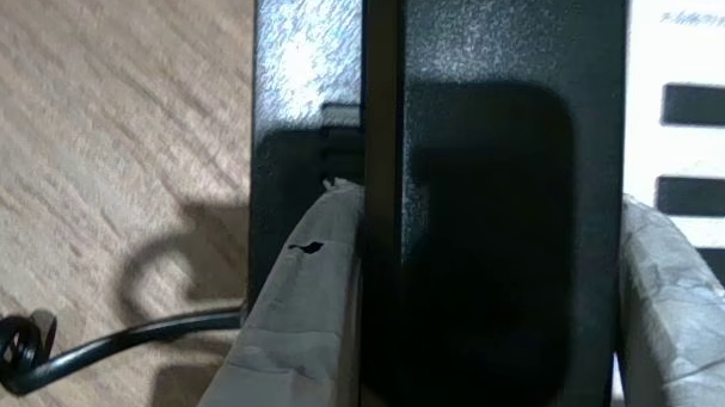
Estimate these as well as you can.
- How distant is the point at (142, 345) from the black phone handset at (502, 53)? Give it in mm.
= 132
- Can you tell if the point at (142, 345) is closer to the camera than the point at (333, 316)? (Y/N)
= N.
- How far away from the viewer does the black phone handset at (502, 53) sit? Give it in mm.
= 94
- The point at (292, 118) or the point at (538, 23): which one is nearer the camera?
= point at (538, 23)
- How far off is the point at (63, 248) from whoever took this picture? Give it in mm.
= 192
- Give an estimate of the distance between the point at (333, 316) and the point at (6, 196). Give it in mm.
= 137
